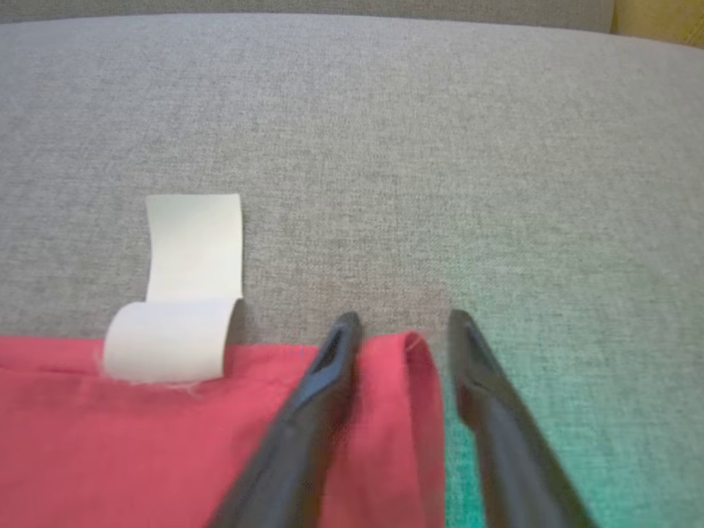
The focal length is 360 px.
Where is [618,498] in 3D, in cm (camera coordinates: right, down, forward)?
(6.9, 6.1, 7.9)

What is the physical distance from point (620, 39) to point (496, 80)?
9.5 cm

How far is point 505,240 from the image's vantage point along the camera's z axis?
113 millimetres

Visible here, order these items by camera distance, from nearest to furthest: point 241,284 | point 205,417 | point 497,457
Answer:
1. point 497,457
2. point 205,417
3. point 241,284

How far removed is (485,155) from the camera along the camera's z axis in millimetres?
130

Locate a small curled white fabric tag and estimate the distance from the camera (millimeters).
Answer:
(185, 293), 106 millimeters

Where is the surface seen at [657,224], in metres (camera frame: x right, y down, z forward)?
(0.107, -0.014, 0.115)

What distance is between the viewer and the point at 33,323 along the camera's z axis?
106 mm

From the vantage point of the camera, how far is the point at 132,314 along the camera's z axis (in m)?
0.10

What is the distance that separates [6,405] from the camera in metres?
0.09

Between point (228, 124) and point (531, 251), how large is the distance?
0.377ft

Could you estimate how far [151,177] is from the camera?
12.8cm

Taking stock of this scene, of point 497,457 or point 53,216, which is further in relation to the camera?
point 53,216

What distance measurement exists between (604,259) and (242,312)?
0.374 feet

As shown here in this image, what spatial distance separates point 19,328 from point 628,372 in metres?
0.17

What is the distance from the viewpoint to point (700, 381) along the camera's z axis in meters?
0.09

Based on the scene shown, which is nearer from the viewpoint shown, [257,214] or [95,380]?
[95,380]

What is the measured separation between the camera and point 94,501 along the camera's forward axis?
80 mm
